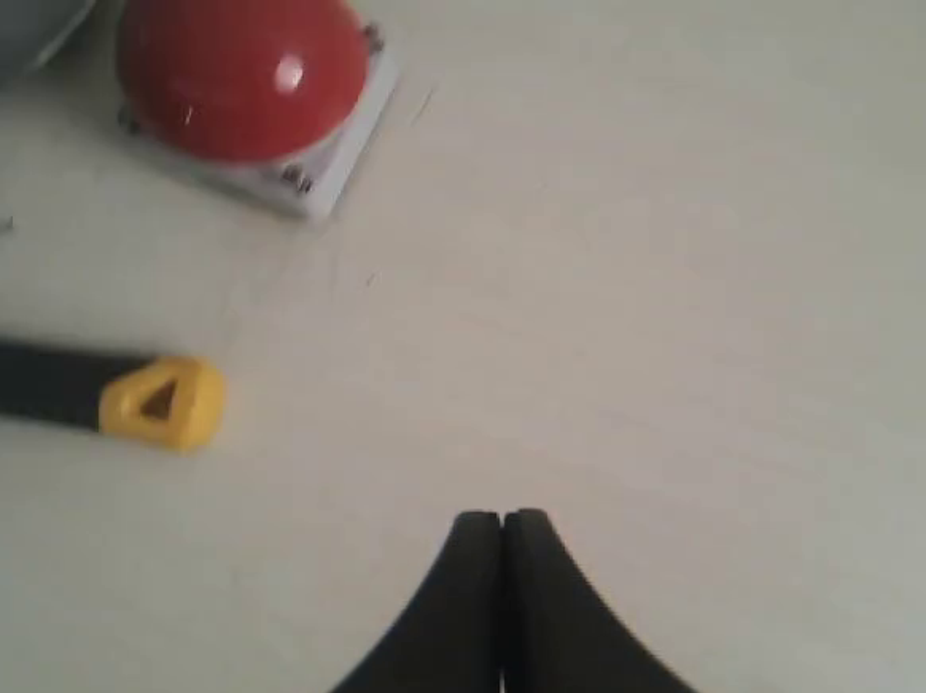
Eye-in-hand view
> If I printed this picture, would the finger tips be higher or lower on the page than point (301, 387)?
lower
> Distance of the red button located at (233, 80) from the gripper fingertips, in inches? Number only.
8.3
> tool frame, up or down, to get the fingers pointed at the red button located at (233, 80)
up
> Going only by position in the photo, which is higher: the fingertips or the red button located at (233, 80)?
the red button located at (233, 80)
